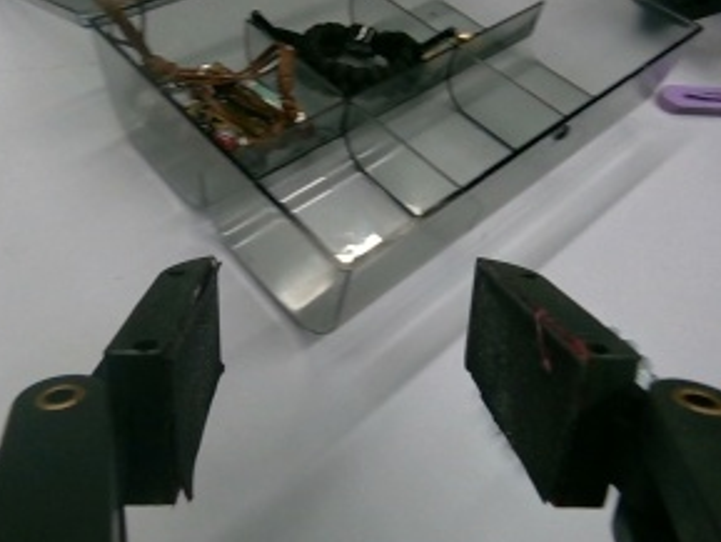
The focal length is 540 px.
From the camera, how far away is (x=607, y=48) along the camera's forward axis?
23.9cm

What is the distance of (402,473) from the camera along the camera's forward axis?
0.147m

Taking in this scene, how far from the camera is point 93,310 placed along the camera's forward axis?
156mm

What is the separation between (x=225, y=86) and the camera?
7.64 inches

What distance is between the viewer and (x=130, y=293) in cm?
16.1

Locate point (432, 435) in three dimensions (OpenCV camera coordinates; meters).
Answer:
(0.020, 0.046, 0.154)

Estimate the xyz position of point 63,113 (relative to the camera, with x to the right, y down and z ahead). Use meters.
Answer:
(-0.115, -0.061, 0.198)

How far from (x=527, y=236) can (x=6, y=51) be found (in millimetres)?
225

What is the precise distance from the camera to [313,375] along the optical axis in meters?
0.157

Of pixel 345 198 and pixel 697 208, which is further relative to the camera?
pixel 697 208

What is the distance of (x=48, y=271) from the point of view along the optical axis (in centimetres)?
16.0

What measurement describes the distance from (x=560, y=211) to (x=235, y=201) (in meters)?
0.126

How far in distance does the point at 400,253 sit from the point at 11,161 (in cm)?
14.4

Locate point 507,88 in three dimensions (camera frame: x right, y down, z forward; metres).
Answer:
(0.064, -0.080, 0.248)

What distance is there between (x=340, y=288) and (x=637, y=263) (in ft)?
0.412

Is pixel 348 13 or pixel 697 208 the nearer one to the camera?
pixel 697 208

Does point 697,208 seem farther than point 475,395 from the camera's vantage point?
Yes

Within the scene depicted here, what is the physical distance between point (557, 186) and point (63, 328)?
18.4 cm

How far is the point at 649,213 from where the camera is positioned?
22.0cm

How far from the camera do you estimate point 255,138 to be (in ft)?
0.596

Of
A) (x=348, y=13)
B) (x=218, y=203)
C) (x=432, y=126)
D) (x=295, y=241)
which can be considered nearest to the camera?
(x=295, y=241)

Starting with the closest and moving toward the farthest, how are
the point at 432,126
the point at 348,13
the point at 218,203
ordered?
the point at 218,203 < the point at 432,126 < the point at 348,13

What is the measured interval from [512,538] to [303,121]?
0.136 metres
